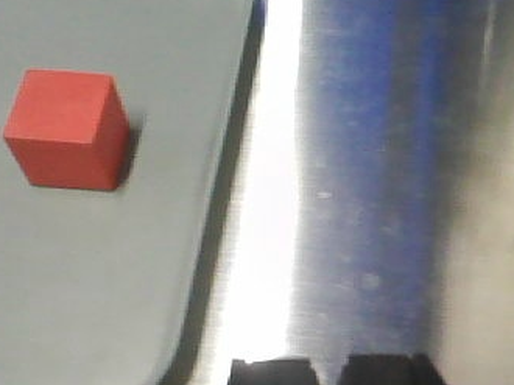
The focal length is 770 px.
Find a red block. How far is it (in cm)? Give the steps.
Position in the image: (67, 123)
Edges: (7, 125), (128, 133)
Size in the image = √((128 - 7)² + (133 - 125)²) = 121 px
Actual size ≈ 4.9 cm
Distance = focal length × actual size / size in the image = 770 × 4.9 / 121 = 31.2 cm
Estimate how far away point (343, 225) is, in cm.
32.5
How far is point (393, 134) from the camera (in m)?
0.349
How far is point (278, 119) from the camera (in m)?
0.354
